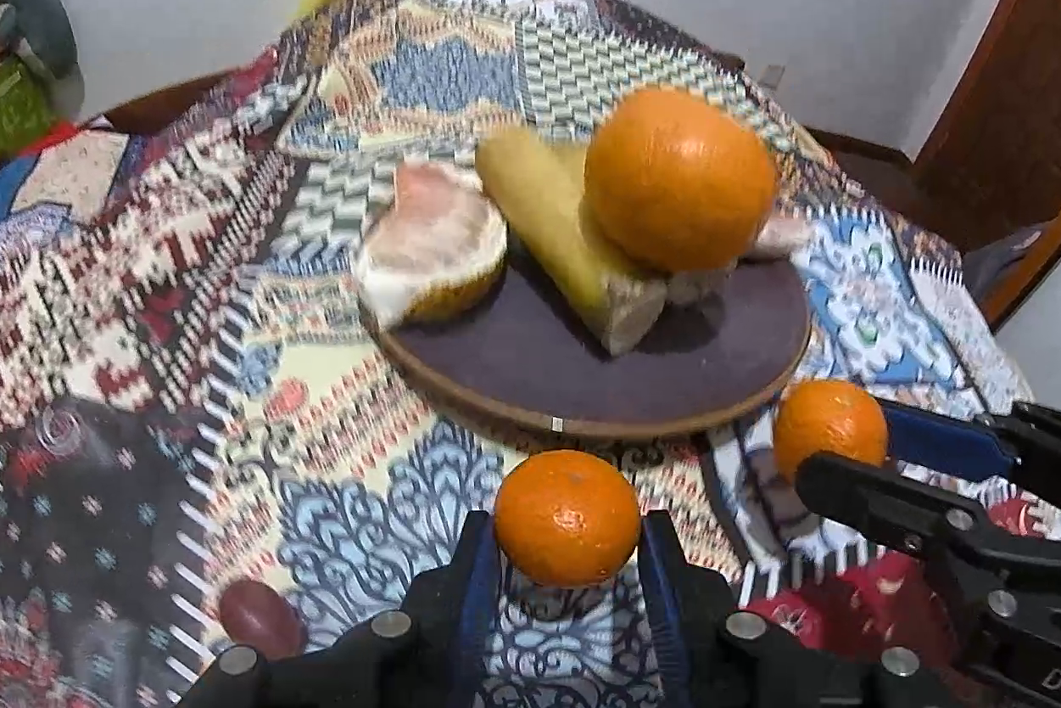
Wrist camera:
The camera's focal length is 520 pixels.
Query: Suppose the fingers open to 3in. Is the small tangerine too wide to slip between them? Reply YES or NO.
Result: NO
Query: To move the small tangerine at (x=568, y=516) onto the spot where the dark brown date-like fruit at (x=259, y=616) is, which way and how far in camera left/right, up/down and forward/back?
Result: Left by 3.2in; down by 1.3in; forward by 0.1in
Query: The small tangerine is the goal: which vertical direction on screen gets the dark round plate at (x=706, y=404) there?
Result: Down
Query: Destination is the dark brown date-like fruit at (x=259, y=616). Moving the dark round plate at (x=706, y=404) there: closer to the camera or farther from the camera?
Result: Closer
